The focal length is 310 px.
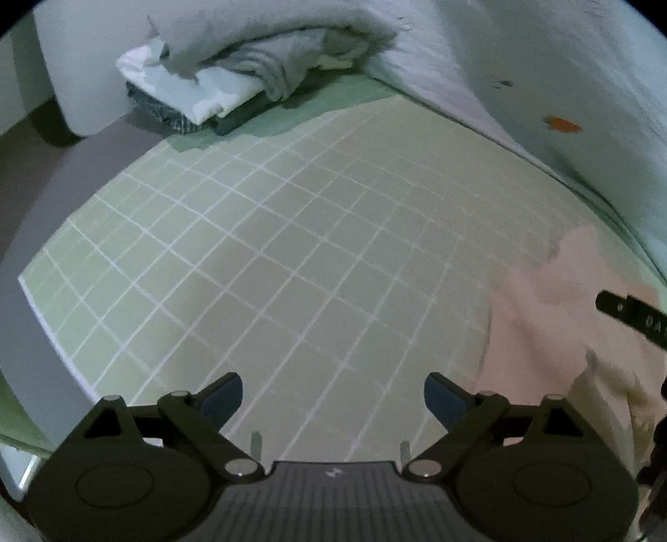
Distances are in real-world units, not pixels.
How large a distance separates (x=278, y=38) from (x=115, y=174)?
0.859ft

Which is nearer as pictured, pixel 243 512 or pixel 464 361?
pixel 243 512

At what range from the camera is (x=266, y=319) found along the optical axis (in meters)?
0.24

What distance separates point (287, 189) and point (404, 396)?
23.2 cm

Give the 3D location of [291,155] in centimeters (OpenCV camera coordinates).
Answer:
(-4.2, -16.5, 34.4)

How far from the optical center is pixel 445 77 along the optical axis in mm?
416

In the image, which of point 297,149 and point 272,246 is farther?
point 297,149

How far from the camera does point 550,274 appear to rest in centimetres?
30.3

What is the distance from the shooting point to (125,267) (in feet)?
0.82

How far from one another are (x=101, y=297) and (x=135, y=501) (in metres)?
0.26

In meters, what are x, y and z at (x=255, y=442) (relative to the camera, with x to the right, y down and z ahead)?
(-0.049, 0.102, 0.193)

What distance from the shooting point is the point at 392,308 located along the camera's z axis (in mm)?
261

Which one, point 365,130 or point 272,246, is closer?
point 272,246

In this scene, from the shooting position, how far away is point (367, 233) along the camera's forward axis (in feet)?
0.97

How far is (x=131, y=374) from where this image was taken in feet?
0.68

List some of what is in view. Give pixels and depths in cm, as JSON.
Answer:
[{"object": "grey blanket", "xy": [267, 37], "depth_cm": 26.7}]

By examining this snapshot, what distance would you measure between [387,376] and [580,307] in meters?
0.27

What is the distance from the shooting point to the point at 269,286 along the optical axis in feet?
0.85
